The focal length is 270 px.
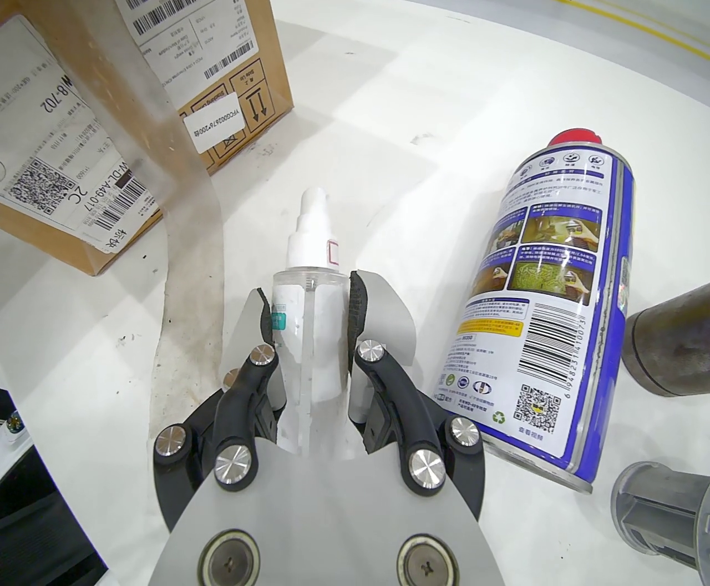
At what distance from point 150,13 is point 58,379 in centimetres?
24.4

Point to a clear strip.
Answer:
(182,183)

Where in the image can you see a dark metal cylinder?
(666, 343)

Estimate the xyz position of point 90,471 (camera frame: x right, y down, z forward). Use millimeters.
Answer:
(-147, 111, 155)

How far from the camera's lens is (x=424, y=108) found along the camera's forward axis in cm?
23.6

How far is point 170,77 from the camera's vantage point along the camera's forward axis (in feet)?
0.570

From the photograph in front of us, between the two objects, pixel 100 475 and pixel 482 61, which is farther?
pixel 482 61

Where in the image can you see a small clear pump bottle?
[311,248]

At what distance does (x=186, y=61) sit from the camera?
0.175 metres

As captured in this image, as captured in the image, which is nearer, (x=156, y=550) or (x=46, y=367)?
(x=156, y=550)

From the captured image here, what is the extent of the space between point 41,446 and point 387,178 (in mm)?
301

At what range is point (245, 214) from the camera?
0.681ft

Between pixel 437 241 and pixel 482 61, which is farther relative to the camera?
pixel 482 61

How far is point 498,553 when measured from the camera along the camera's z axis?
4.67 inches

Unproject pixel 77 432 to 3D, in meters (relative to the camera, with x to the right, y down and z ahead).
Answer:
(-0.163, 0.092, 0.164)

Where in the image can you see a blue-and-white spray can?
(554, 310)

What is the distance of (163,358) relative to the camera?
0.170 m

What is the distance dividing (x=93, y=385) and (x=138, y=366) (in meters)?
0.034

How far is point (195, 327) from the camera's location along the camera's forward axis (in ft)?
0.579

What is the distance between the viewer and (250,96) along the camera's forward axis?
0.713 ft

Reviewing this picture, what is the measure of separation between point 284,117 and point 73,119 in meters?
0.155
